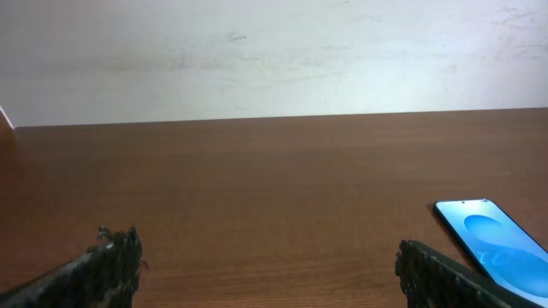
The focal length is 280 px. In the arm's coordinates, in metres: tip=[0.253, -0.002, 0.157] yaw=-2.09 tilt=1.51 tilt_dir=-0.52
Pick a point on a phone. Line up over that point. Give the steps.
Phone: at (507, 255)
Spot straight below the gripper: below the image
Error right in the image ~ 0.238 m
Error up in the image ~ 0.132 m
Image right, in the arm's axes = (cos(yaw), sin(yaw)) = (cos(-2.09), sin(-2.09)) = (-0.496, -0.868)
Image up, in the arm's axes = (-sin(yaw), cos(yaw)) = (0.868, -0.496)
Move = error right * image right + error up * image up = 0.238 * (-0.496, -0.868) + 0.132 * (0.868, -0.496) = (-0.003, -0.272) m
Target = tip + move = (0.253, -0.002) + (-0.003, -0.272) = (0.250, -0.274) m
Distance to move = sqrt((-0.003)**2 + (-0.272)**2) = 0.272 m
Already lined up (within 0.02 m)? 0.272 >= 0.02, so no
